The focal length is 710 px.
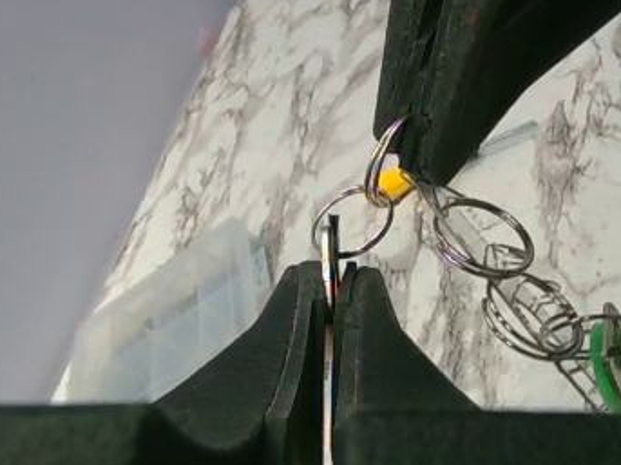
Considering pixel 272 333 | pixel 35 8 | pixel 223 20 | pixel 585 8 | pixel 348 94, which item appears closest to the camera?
pixel 272 333

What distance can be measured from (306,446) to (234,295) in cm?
47.0

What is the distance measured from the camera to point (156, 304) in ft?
2.042

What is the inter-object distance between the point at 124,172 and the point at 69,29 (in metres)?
0.165

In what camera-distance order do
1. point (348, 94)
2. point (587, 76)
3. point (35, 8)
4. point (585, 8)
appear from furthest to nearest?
point (35, 8)
point (348, 94)
point (587, 76)
point (585, 8)

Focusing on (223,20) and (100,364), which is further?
(223,20)

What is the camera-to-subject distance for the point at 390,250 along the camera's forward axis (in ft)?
1.739

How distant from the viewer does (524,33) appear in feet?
0.463

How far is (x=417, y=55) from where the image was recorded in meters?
0.135

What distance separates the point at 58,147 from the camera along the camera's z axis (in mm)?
764

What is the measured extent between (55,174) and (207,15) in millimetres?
307

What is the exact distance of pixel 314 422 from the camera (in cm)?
10.1

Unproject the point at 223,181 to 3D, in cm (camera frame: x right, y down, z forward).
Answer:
(-8.7, -5.2, 73.2)

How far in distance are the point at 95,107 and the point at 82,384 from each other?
32.2cm

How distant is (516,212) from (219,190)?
34.4cm

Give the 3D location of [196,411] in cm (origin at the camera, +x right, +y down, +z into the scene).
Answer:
(-1.2, 1.9, 7.8)

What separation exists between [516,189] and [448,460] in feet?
1.545

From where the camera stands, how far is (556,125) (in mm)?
487

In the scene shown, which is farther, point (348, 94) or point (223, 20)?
point (223, 20)

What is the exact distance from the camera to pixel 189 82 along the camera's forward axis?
2.943 ft

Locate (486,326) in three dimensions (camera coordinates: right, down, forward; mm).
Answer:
(111, 59, 443)

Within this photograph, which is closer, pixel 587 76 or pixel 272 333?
pixel 272 333

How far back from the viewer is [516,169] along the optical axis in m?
0.491
